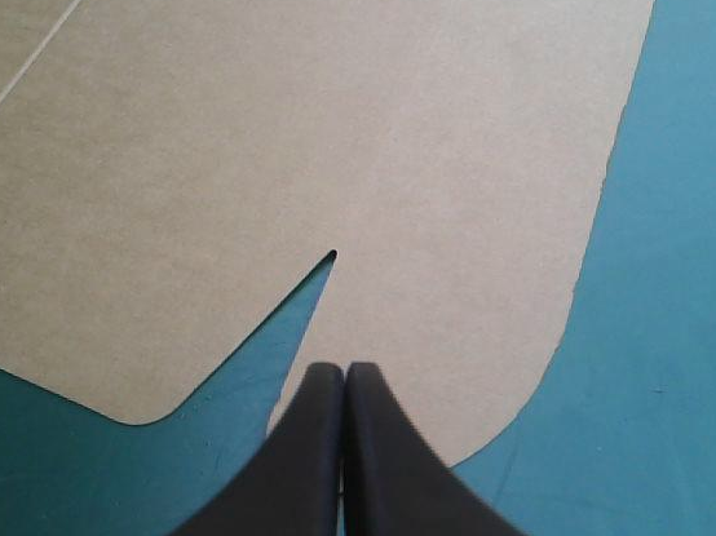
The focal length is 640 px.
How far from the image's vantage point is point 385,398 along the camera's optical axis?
104mm

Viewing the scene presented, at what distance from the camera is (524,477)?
238 mm

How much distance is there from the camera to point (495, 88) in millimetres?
328

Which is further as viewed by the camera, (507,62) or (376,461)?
(507,62)

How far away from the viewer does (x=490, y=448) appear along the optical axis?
0.793ft

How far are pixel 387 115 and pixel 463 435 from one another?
15.8 cm

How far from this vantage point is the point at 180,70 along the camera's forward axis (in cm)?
32.0

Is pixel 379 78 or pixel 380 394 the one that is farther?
pixel 379 78

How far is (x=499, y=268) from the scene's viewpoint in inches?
10.94

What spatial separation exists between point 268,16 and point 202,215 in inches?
5.14

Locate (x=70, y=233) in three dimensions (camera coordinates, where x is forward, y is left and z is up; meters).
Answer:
(0.271, 0.123, 0.015)

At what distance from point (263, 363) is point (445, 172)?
12.4 cm

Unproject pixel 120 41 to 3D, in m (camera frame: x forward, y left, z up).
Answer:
(0.325, 0.123, 0.117)

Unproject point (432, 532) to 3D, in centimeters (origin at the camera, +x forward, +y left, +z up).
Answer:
(7.0, -0.8, -2.8)

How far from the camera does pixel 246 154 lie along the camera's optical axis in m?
0.297

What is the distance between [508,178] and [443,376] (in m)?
0.104

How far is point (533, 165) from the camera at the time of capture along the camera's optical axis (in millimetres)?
306

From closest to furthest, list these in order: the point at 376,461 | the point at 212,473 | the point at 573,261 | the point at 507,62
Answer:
the point at 376,461 < the point at 212,473 < the point at 573,261 < the point at 507,62

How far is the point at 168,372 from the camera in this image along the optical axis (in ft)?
0.806

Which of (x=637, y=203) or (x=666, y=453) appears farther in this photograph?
(x=637, y=203)

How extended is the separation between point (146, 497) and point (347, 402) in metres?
0.153

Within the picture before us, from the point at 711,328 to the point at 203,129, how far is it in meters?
0.240

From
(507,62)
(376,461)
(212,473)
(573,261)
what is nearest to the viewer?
(376,461)
